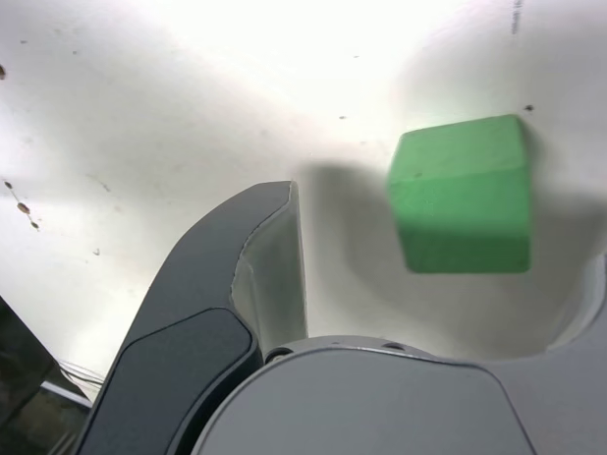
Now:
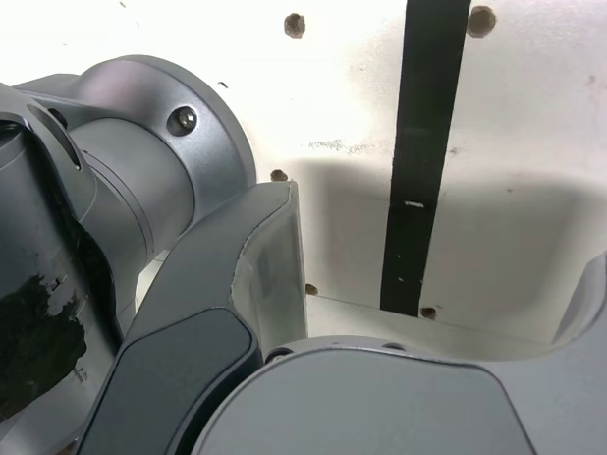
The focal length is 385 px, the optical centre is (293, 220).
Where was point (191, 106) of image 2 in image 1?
out of view
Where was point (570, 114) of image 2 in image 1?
out of view
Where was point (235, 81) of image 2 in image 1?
out of view
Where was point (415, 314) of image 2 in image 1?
out of view
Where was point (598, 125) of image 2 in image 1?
out of view
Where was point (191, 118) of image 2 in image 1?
out of view
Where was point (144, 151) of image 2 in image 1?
out of view
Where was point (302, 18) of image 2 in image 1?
out of view
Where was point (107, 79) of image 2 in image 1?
out of view
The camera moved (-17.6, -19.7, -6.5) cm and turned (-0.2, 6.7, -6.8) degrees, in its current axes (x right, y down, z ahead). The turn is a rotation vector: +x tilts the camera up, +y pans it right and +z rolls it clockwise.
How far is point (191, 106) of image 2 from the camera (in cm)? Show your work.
In image 1: out of view, so can't triangulate
Depth ≈ 16.4 cm
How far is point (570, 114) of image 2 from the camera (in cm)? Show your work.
In image 1: out of view, so can't triangulate
Depth ≈ 13.0 cm
